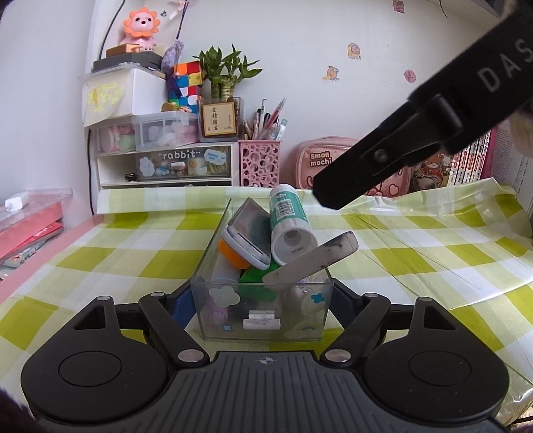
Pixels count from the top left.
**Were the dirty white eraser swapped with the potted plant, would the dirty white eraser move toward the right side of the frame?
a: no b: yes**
a: no

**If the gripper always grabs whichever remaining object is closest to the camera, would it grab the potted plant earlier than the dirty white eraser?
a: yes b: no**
b: no

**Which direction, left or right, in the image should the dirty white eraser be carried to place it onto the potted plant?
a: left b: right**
a: left

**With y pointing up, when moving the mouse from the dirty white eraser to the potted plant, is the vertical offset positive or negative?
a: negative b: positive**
b: positive

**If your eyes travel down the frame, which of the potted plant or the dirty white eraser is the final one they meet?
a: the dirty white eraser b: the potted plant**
a: the dirty white eraser

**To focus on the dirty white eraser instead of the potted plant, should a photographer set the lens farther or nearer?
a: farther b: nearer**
b: nearer

